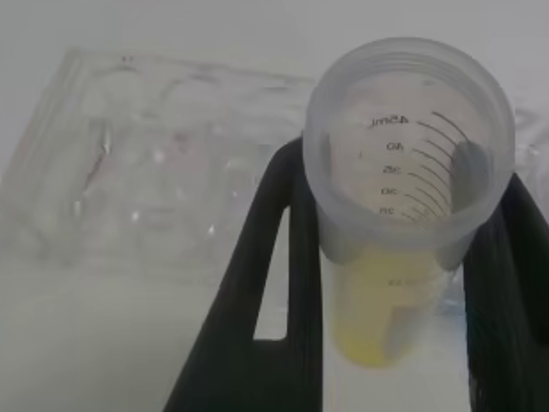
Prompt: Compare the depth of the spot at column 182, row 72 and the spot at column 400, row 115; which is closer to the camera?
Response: spot at column 400, row 115

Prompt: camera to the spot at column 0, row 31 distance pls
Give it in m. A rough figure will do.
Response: 0.37

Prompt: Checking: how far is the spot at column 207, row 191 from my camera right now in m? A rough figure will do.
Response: 0.31

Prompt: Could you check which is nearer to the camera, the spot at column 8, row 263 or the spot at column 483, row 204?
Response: spot at column 483, row 204

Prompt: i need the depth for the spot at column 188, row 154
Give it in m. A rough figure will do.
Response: 0.32

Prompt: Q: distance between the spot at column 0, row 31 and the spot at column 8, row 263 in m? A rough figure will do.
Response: 0.16

